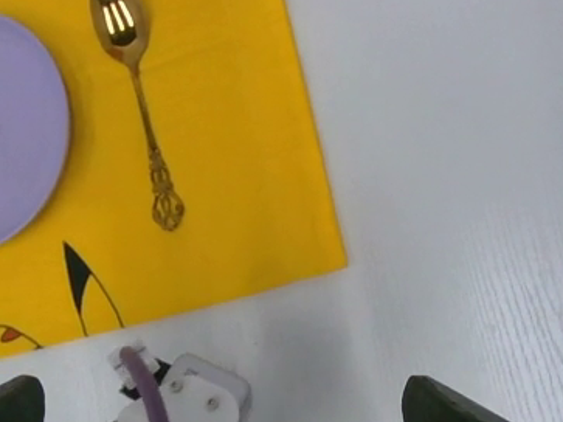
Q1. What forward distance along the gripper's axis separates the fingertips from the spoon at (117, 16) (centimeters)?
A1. 38.3 cm

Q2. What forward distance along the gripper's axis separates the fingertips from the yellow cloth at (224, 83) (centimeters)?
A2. 34.2 cm

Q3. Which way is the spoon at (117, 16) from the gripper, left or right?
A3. Left

